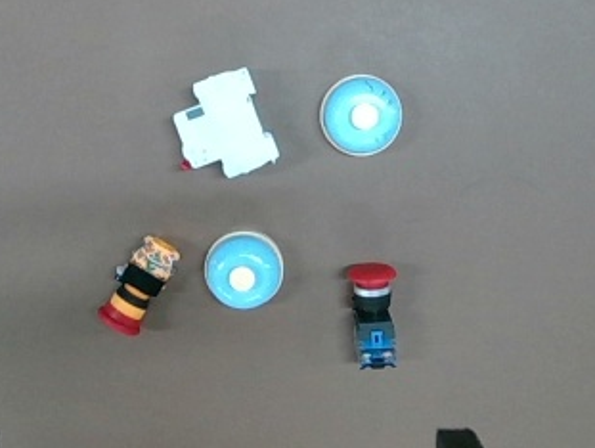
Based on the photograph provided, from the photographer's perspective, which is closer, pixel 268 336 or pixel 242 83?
pixel 242 83

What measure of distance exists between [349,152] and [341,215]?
0.187ft

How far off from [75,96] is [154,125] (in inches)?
2.67

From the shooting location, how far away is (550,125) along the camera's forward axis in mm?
597

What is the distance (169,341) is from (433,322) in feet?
0.721

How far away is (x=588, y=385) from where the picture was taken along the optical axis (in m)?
0.634

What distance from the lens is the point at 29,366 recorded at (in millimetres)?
624

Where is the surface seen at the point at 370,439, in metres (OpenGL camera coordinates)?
(0.061, -0.180, -0.639)

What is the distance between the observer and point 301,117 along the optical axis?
594 millimetres

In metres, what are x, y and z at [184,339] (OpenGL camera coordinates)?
(-0.095, -0.096, -0.622)

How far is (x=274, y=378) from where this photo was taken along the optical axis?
62.9 centimetres

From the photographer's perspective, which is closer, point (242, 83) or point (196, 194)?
point (242, 83)

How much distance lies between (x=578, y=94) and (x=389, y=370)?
271 millimetres

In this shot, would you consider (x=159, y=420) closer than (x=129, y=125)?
No

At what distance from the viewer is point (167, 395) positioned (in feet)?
2.068

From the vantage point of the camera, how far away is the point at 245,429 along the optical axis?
636mm

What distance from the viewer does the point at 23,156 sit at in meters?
0.594

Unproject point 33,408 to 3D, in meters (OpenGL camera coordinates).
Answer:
(-0.225, -0.157, -0.630)

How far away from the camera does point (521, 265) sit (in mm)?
616

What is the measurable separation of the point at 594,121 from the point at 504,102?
0.242 ft

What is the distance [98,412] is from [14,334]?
0.097m

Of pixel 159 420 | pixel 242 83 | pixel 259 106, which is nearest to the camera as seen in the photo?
pixel 242 83

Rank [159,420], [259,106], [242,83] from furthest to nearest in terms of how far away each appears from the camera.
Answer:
[159,420] → [259,106] → [242,83]
